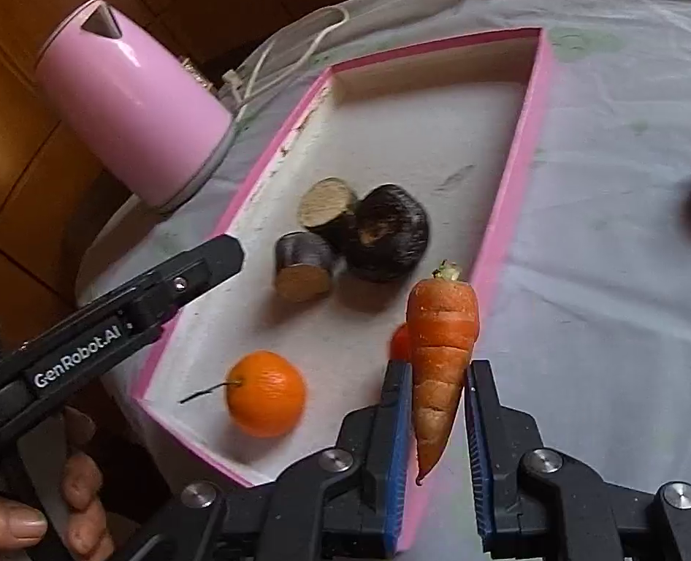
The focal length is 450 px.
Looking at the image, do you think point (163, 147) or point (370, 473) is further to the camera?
point (163, 147)

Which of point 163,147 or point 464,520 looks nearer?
point 464,520

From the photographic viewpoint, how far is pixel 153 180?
0.447 meters

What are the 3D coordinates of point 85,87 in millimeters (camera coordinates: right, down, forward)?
(-270, -181, 365)

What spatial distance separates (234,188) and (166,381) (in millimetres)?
201

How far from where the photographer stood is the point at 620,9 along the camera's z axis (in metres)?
0.245

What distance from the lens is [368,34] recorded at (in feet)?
1.417

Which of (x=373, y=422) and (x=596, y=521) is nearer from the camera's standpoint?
(x=596, y=521)

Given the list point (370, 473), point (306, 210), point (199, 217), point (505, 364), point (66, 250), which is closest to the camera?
point (370, 473)

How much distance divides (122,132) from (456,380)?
1.407 ft

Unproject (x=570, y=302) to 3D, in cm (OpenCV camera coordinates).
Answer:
(9.2, 1.0, 17.0)

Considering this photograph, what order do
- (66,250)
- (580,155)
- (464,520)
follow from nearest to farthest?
(464,520)
(580,155)
(66,250)

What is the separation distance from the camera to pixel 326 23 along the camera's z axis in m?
0.519

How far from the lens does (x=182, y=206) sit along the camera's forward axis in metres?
0.461

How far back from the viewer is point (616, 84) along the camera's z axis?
0.216 m

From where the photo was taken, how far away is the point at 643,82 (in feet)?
0.670

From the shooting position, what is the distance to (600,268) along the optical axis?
170mm

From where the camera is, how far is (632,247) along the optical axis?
0.166 meters

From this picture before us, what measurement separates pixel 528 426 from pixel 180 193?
0.444 metres

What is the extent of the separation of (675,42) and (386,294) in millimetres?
249

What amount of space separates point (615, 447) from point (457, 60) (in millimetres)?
266

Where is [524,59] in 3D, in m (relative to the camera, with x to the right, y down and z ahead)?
(0.113, -0.145, 0.252)

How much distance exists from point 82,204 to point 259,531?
1.096m
